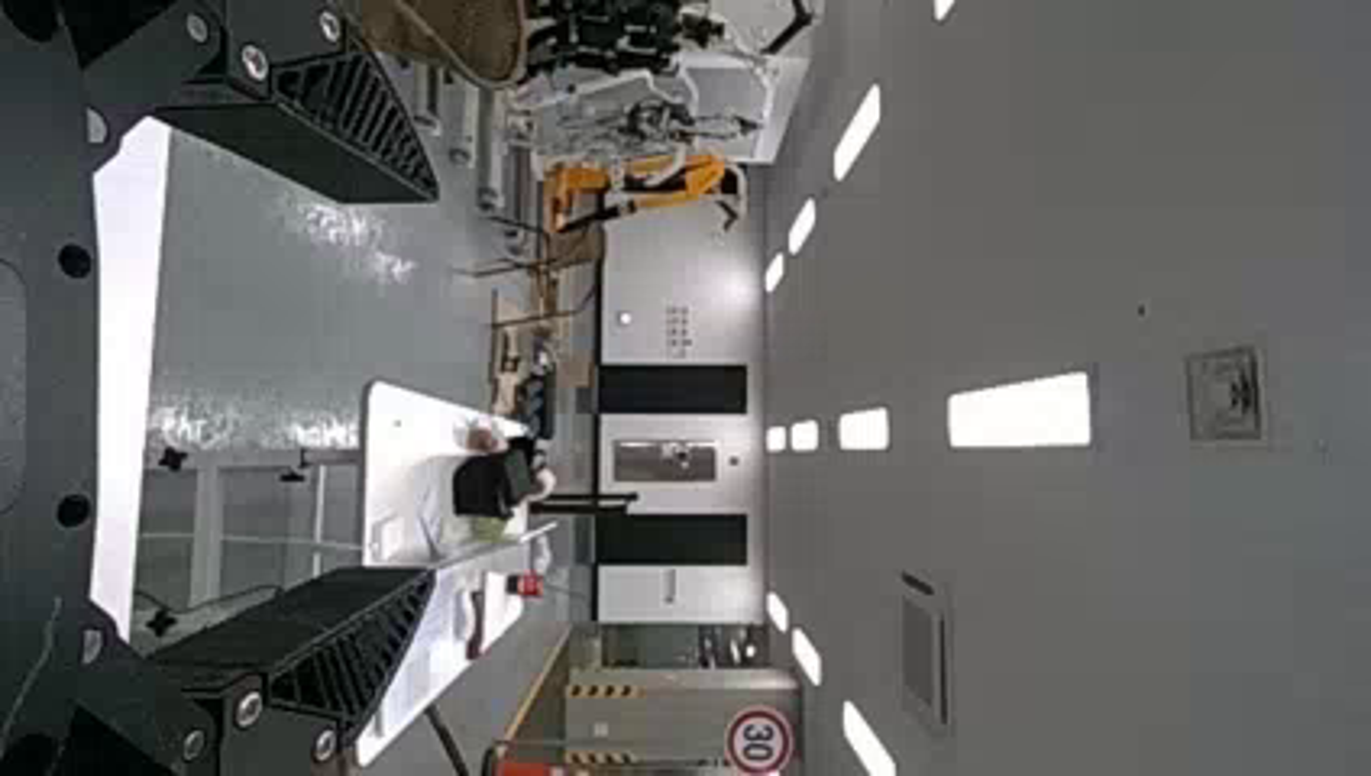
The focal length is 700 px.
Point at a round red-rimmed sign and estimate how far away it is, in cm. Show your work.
Location: (758, 729)
Edges: (729, 742), (793, 742)
Span in the image = 793 − 729 = 64 px
True span ≈ 45.1 cm
Distance from the camera = focal length × true span / span in the image = 700 × 45.1 / 64 = 493.3 cm
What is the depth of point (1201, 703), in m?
2.003
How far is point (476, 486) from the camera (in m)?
1.542
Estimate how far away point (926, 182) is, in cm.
411.3
